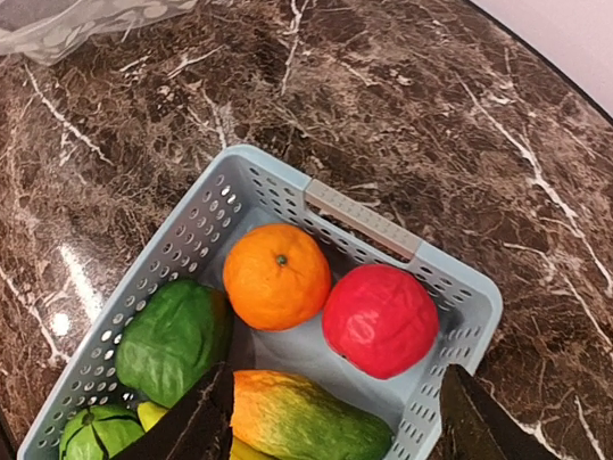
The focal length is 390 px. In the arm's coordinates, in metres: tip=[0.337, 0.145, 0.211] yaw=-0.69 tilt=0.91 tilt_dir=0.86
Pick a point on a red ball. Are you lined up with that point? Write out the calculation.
Red ball: at (381, 323)
Where the gripper would land if lowered straight down: (330, 374)
Gap right in the picture ≈ 0.029 m
Gap up in the picture ≈ 0.031 m
Picture right, in the arm's axes = (cos(yaw), sin(yaw)) = (cos(-0.69), sin(-0.69)) = (0.771, -0.637)
Picture up, in the arm's axes = (-sin(yaw), cos(yaw)) = (0.637, 0.771)
Move = gap right × picture right + gap up × picture up = 0.029 × (0.771, -0.637) + 0.031 × (0.637, 0.771) = (0.042, 0.005) m
Goal = tip + move = (0.337, 0.145) + (0.042, 0.005) = (0.379, 0.150) m
Length of the move = √(0.042² + 0.005²) = 0.042 m
Lined up (within 0.02 m)? 0.042 ≥ 0.02, so no
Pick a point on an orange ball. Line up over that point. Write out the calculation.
Orange ball: at (276, 277)
Where the gripper would land if lowered straight down: (330, 374)
Gap right in the picture ≈ -0.034 m
Gap up in the picture ≈ 0.060 m
Picture right, in the arm's axes = (cos(yaw), sin(yaw)) = (cos(-0.69), sin(-0.69)) = (0.771, -0.637)
Picture up, in the arm's axes = (-sin(yaw), cos(yaw)) = (0.637, 0.771)
Move = gap right × picture right + gap up × picture up = -0.034 × (0.771, -0.637) + 0.060 × (0.637, 0.771) = (0.012, 0.068) m
Goal = tip + move = (0.337, 0.145) + (0.012, 0.068) = (0.349, 0.213) m
Length of the move = √(0.012² + 0.068²) = 0.069 m
Lined up before moving (within 0.02 m)? 0.069 ≥ 0.02, so no
